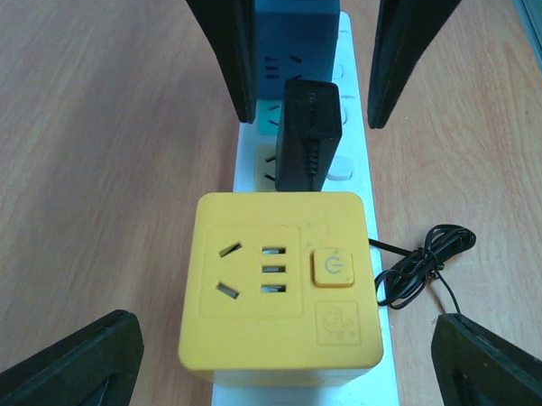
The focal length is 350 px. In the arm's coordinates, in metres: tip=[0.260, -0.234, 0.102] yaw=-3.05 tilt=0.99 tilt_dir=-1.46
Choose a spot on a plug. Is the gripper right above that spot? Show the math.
Plug: pixel (308, 133)
Spot straight below the gripper: (288, 337)
Gap right in the picture ≈ 0.007 m
Gap up in the picture ≈ 0.086 m
Picture right, in the arm's axes = (cos(yaw), sin(yaw)) = (cos(-3.05), sin(-3.05)) = (-0.996, -0.091)
Picture up, in the arm's axes = (-sin(yaw), cos(yaw)) = (0.091, -0.996)
Move = gap right · picture right + gap up · picture up = 0.007 · (-0.996, -0.091) + 0.086 · (0.091, -0.996) = (0.001, -0.086) m
Goal = tip + move = (0.260, -0.234) + (0.001, -0.086) = (0.261, -0.320) m
Distance to move = √(0.001² + (-0.086)²) = 0.086 m
Lined up (within 0.02 m)? 0.086 ≥ 0.02, so no
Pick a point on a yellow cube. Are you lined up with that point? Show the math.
Yellow cube: pixel (281, 291)
Spot straight below the gripper: (288, 337)
Gap right in the picture ≈ -0.003 m
Gap up in the picture ≈ 0.014 m
Picture right, in the arm's axes = (cos(yaw), sin(yaw)) = (cos(-3.05), sin(-3.05)) = (-0.996, -0.091)
Picture up, in the arm's axes = (-sin(yaw), cos(yaw)) = (0.091, -0.996)
Move = gap right · picture right + gap up · picture up = -0.003 · (-0.996, -0.091) + 0.014 · (0.091, -0.996) = (0.004, -0.014) m
Goal = tip + move = (0.260, -0.234) + (0.004, -0.014) = (0.264, -0.248) m
Distance to move = √(0.004² + (-0.014)²) = 0.015 m
Lined up (within 0.02 m)? 0.015 < 0.02, so yes
